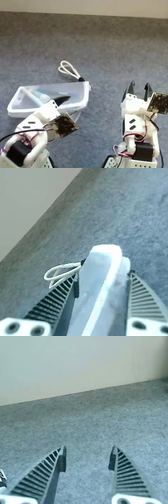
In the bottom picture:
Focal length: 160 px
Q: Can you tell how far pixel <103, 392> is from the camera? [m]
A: around 0.489 metres
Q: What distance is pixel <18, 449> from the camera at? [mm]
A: around 338 millimetres
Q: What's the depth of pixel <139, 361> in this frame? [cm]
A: around 47.3 centimetres
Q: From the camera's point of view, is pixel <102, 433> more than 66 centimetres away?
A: no
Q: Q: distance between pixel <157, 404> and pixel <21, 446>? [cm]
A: around 34.6 centimetres
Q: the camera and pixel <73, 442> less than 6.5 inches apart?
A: no
